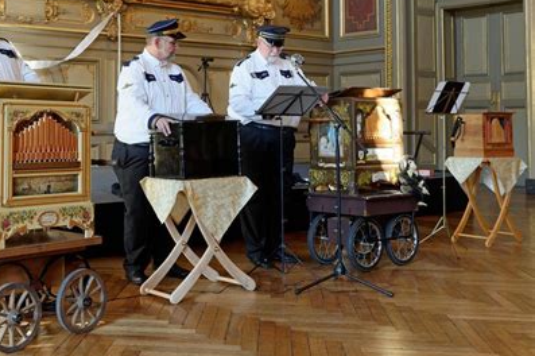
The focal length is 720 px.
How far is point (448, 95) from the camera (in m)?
5.605
